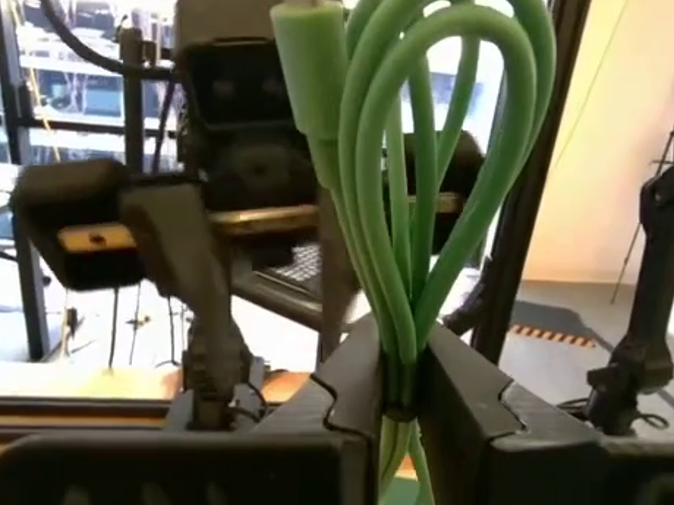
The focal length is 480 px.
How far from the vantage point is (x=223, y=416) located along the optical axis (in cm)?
62.9

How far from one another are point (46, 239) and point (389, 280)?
0.533ft

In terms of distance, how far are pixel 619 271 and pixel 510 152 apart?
389.3cm

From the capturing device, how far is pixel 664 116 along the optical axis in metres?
2.962

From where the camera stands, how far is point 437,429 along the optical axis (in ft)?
0.254

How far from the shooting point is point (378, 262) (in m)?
0.082

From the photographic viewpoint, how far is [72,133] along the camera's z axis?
10.342 ft

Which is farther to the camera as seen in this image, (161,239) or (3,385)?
(3,385)

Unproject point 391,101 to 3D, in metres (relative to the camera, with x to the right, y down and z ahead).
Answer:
(0.008, -0.023, 0.071)

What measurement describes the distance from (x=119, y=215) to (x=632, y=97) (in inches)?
138.73

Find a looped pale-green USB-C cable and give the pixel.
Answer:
(427, 180)

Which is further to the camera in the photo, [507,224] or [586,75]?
[586,75]

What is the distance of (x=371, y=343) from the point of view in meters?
0.089

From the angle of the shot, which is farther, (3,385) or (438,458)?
(3,385)

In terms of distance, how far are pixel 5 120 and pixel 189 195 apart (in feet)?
11.758

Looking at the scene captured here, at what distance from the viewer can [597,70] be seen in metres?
2.913

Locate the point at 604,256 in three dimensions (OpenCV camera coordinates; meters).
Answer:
(1.957, 0.032, 3.394)

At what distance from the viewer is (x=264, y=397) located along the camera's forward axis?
731 mm
